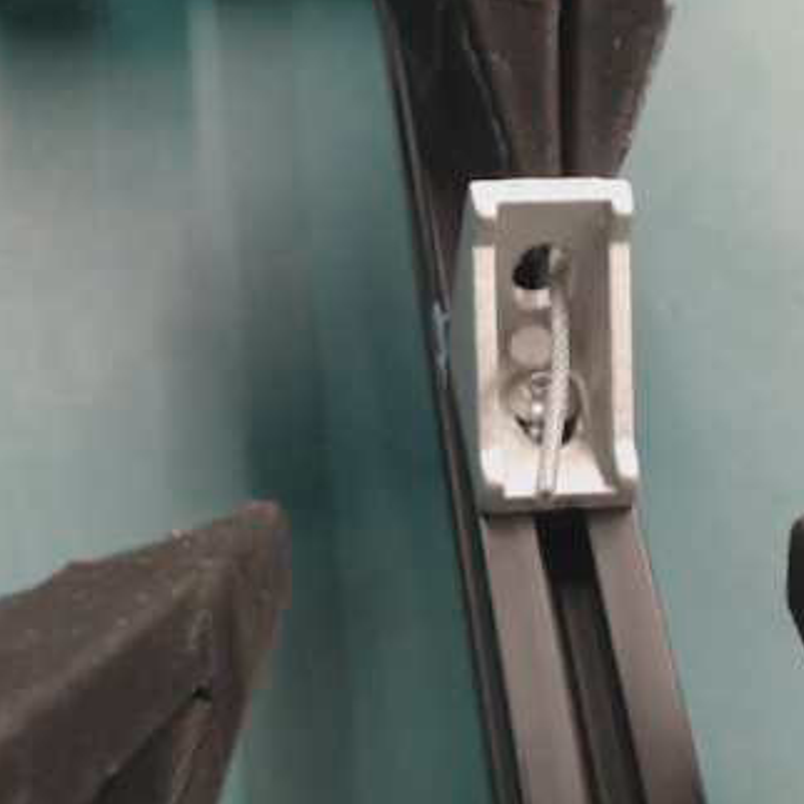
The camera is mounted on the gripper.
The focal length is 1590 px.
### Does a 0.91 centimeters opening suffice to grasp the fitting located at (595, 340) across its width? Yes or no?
no

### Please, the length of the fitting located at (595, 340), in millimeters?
around 38 millimeters

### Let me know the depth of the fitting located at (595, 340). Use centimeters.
around 19.0 centimeters

